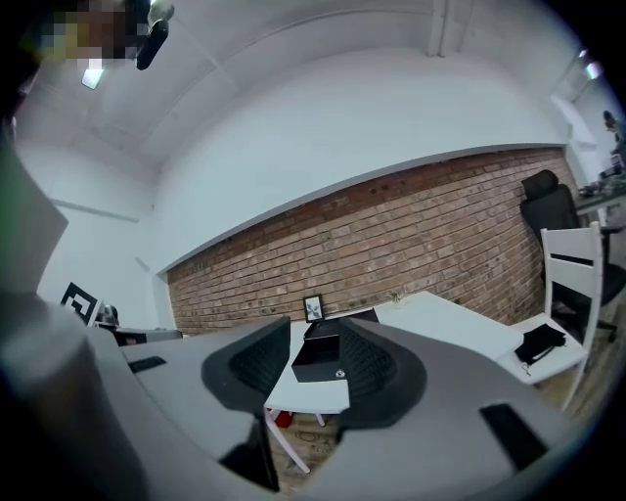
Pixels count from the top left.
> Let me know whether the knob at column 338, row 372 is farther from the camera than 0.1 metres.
yes
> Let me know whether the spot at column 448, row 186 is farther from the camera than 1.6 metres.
no
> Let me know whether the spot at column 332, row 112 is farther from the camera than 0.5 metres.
yes
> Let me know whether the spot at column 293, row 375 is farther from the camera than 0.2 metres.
yes
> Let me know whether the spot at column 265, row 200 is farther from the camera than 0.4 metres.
yes
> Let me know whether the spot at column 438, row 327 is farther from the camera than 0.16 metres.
yes
